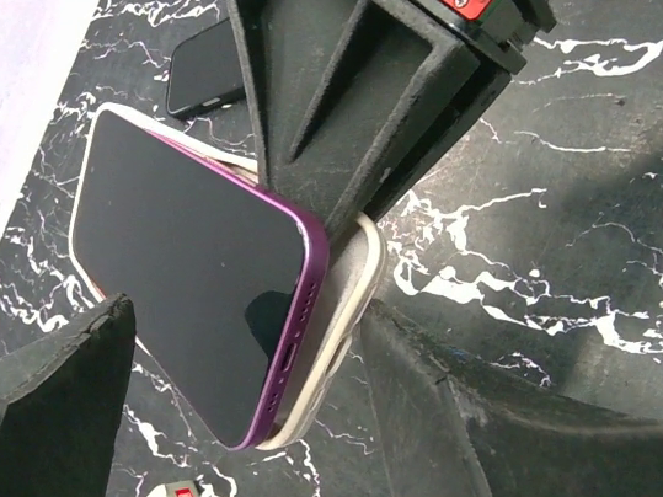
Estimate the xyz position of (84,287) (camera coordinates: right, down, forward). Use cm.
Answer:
(-23.2, 3.6, 47.2)

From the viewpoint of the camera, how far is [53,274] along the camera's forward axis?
0.505m

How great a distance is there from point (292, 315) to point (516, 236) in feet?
0.619

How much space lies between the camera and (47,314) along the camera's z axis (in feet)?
1.624

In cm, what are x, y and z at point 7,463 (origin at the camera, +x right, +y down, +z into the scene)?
(-4.4, 3.0, 6.7)

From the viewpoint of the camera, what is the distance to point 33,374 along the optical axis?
0.082 meters

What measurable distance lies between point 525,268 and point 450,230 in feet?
0.144

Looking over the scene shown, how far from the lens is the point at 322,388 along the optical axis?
0.493ft

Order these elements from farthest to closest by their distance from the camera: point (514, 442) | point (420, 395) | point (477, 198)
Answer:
point (477, 198), point (420, 395), point (514, 442)

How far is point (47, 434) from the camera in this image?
8.1 cm

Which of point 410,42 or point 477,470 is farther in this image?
point 410,42

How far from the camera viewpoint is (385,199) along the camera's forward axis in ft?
0.506

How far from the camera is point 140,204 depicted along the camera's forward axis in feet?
0.608

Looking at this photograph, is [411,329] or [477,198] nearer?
[411,329]

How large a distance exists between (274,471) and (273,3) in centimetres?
27.5

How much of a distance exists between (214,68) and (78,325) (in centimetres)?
36.0

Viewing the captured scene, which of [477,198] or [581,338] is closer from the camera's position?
[581,338]

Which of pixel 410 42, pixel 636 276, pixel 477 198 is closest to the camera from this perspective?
pixel 410 42

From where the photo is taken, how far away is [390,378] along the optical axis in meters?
0.119

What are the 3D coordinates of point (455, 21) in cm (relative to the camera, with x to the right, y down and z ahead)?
(2.4, -4.5, 10.9)

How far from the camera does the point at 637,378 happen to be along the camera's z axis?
249mm

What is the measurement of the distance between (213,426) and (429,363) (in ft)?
0.258

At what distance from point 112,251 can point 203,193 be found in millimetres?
62
